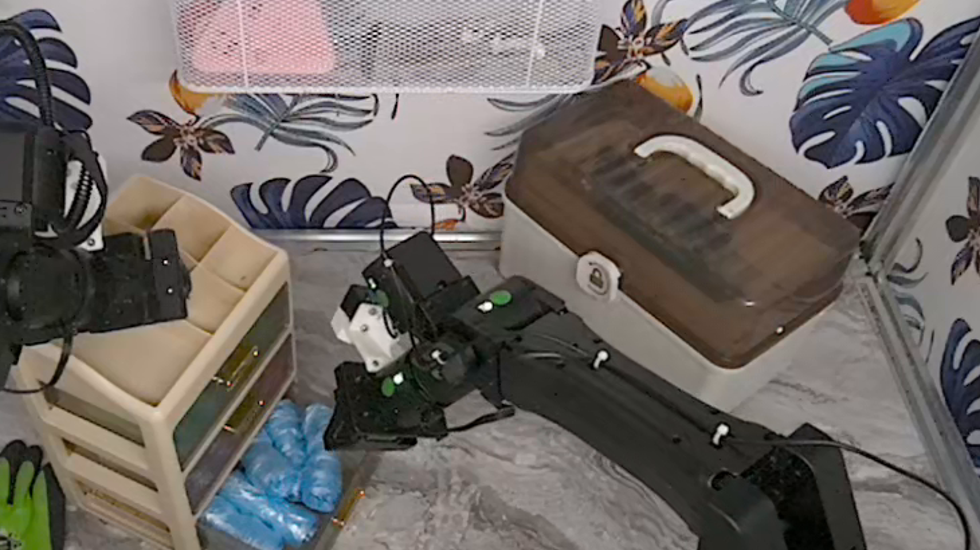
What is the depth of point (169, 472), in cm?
83.0
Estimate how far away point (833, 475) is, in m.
0.565
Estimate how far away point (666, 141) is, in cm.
103.5
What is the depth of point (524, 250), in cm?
113.5
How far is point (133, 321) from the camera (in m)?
0.708
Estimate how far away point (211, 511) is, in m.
0.941
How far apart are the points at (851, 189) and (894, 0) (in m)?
0.277
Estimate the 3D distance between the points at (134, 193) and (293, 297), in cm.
16.9
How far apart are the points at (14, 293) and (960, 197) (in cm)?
105.0
